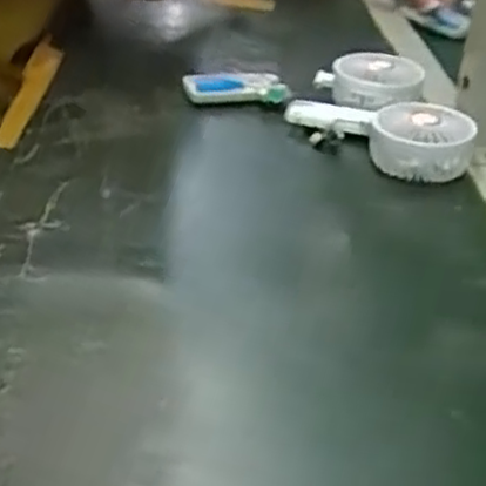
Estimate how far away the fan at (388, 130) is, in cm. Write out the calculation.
Opposite edges: (283, 118), (477, 135)
Physical span ≈ 16.9 cm
Apparent span = √((477 − 283)² + (135 − 118)²) = 195 px
Focal length ≈ 830 px
Depth = focal length × physical span ÷ apparent span = 830 × 16.9 ÷ 195 = 71.9 cm
